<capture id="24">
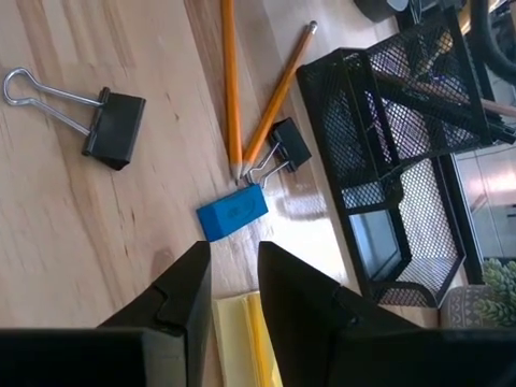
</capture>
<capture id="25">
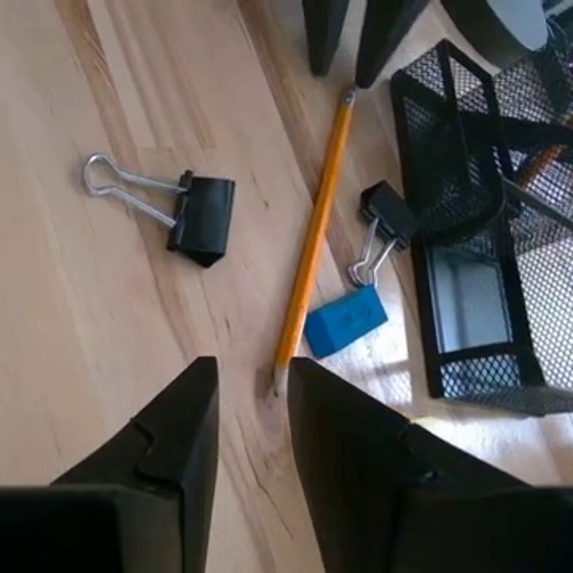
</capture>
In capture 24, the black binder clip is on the left.
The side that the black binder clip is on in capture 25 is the left.
